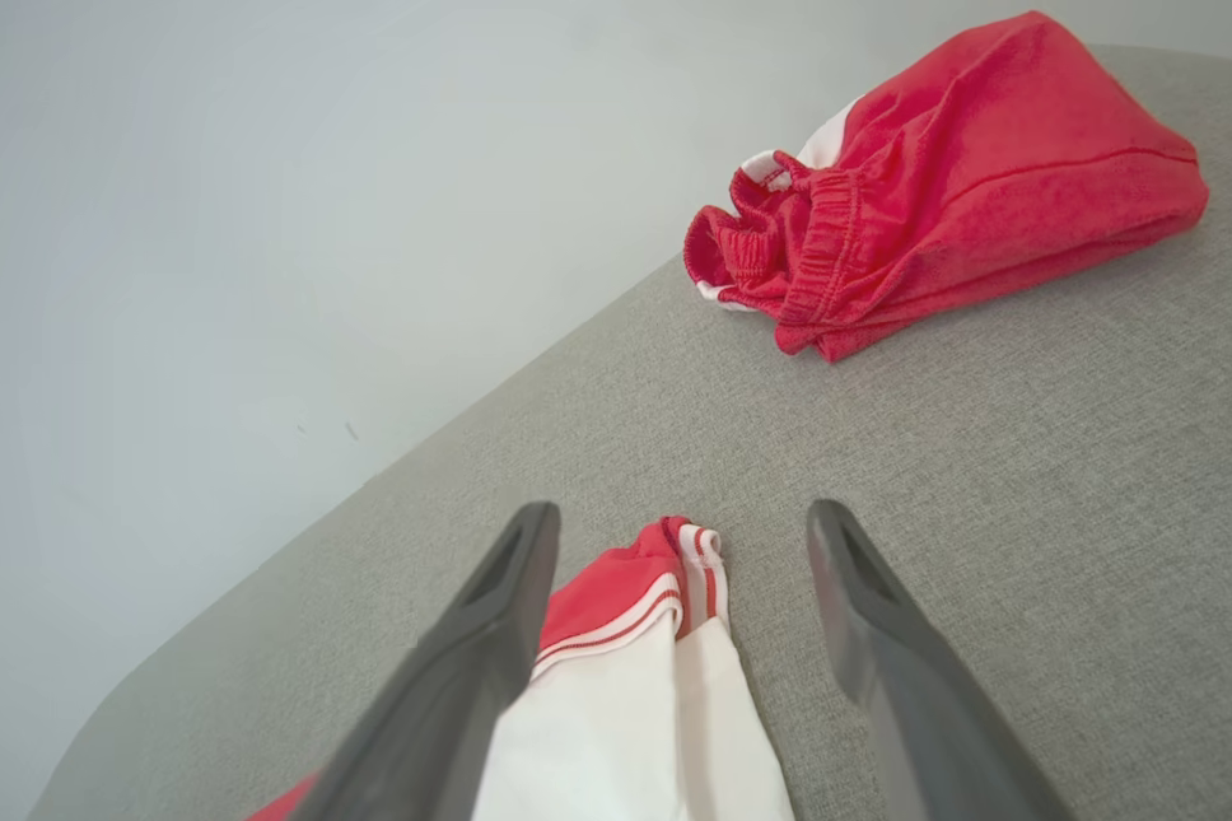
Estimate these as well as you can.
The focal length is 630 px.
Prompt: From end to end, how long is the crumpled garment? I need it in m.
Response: 0.184m.

